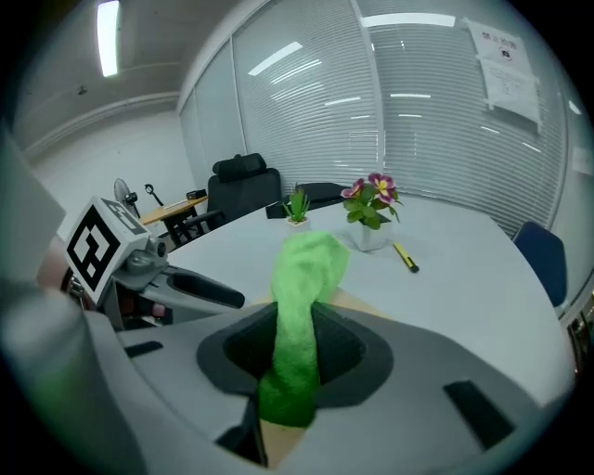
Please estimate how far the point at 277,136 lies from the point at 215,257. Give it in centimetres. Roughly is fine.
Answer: 94 centimetres
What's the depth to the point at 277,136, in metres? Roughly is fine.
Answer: 0.88 metres
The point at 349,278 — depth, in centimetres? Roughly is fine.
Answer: 22 centimetres
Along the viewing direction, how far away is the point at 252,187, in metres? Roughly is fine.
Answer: 0.98 metres
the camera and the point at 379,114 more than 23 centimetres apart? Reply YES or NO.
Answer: YES
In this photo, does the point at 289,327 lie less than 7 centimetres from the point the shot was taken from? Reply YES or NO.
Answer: NO
